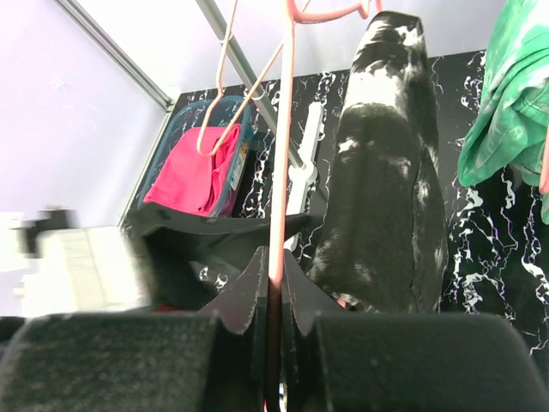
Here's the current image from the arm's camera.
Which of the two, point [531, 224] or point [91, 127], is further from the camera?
point [91, 127]
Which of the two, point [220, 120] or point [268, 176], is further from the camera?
point [220, 120]
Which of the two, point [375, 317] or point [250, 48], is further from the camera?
point [250, 48]
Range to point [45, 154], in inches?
approx. 32.6 inches
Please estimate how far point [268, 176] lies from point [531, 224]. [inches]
approx. 20.0 inches
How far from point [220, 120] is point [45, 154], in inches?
approx. 17.6 inches
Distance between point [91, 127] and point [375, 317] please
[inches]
approx. 41.9 inches
